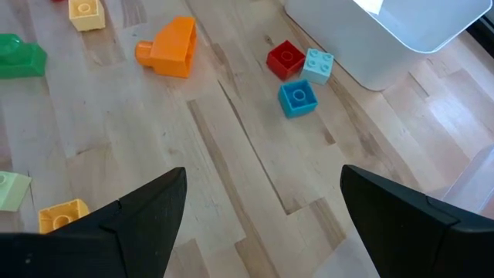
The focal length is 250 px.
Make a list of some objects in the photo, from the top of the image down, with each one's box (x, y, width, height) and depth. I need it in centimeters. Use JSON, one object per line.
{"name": "white plastic bin", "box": [286, 0, 206, 90], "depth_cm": 25.7}
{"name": "yellow toy block", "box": [69, 0, 36, 32], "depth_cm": 28.7}
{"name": "orange toy block", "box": [135, 16, 62, 62], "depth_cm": 26.6}
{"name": "green toy block", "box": [0, 34, 47, 45], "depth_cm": 25.7}
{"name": "red toy block", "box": [266, 40, 39, 40], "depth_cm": 28.6}
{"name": "light blue toy block", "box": [300, 49, 33, 36], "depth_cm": 28.8}
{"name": "light blue toy block", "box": [279, 80, 39, 38], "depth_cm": 27.7}
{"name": "yellow toy block", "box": [39, 199, 50, 35], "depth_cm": 21.0}

